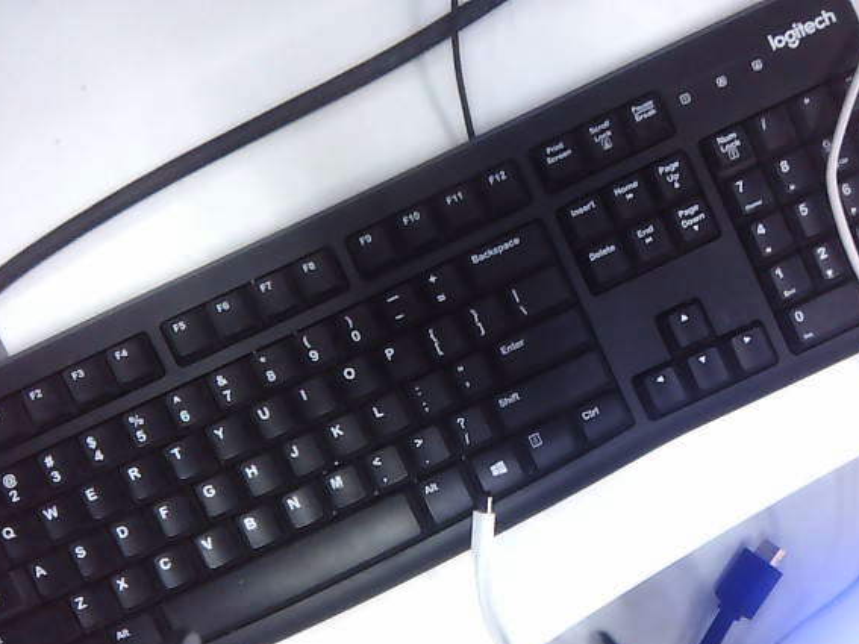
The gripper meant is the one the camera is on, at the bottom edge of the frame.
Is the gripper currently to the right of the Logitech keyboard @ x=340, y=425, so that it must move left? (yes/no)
Yes.

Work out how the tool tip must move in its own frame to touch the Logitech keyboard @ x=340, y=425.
Left 4.0 cm, then down 7.8 cm, then forward 16.9 cm.

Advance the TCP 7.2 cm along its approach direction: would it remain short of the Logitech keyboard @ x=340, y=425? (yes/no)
Yes.

